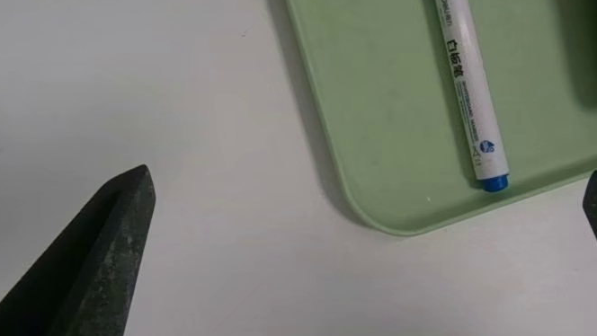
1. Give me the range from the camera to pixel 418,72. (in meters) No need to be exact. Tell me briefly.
Pixel 418,72 lies at roughly 0.30 m from the camera.
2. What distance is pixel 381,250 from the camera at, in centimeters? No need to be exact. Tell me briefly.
The range from the camera to pixel 381,250 is 29 cm.
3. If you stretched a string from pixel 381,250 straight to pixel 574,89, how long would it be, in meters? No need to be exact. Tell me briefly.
Pixel 381,250 and pixel 574,89 are 0.14 m apart.
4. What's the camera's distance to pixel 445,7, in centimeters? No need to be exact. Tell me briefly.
From the lens, pixel 445,7 is about 29 cm away.
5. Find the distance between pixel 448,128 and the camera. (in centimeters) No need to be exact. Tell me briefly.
The range from the camera to pixel 448,128 is 30 cm.
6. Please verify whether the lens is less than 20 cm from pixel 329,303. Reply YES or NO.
NO
